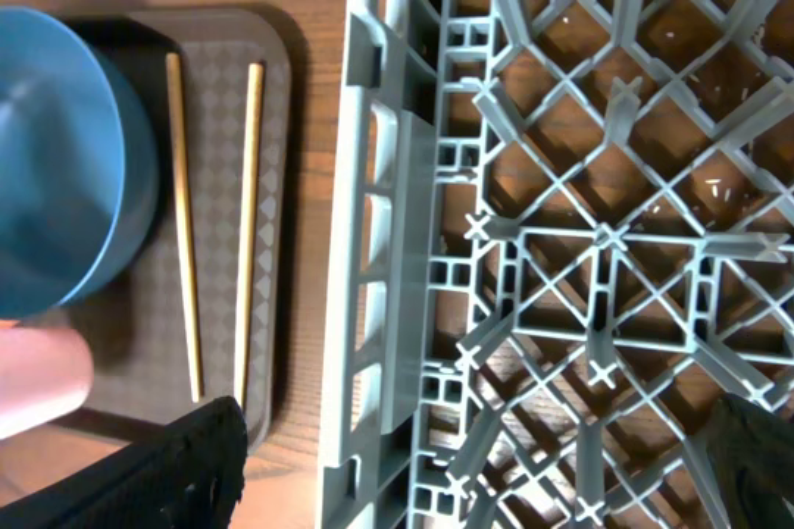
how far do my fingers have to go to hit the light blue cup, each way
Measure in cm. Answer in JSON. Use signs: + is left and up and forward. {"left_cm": 29.1, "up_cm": 1.2, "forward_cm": 28.5}
